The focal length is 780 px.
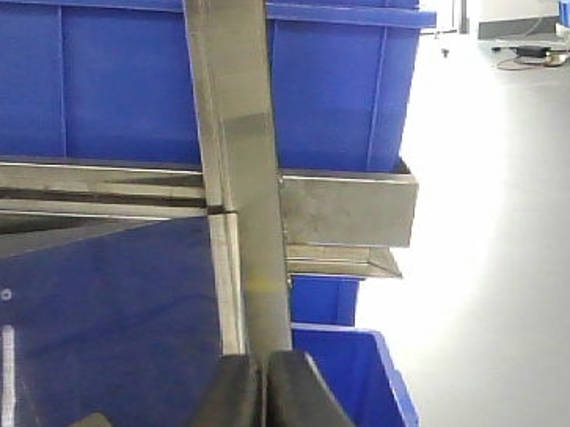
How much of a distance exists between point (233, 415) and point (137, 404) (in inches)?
12.83

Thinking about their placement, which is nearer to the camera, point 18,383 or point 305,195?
point 18,383

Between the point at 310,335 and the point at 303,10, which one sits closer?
the point at 303,10

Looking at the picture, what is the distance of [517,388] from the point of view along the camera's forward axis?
6.562 ft

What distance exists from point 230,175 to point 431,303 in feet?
6.109

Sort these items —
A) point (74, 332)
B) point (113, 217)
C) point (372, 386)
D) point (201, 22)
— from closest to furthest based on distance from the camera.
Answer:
point (74, 332), point (201, 22), point (113, 217), point (372, 386)

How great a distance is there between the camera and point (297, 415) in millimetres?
99

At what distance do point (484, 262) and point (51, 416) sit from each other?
2.393 meters

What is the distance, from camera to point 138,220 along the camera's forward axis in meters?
0.696

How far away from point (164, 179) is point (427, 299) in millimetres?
1863

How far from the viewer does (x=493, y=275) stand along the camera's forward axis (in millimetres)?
2570

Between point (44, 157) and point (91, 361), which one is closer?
point (91, 361)

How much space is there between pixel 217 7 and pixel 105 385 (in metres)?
0.314

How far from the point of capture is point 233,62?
61.9 centimetres

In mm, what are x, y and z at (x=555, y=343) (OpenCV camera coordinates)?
(746, 360, 2181)

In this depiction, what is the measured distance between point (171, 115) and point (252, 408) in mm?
643

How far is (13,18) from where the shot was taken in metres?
0.684

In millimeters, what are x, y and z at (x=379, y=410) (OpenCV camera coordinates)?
(151, 318, 1255)

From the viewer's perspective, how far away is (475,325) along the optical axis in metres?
2.293

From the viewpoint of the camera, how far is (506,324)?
2.291 m

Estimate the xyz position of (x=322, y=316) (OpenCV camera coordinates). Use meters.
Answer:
(0.066, 0.182, 1.365)

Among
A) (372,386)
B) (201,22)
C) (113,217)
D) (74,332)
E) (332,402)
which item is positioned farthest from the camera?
(372,386)

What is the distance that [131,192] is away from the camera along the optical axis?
70.5 centimetres
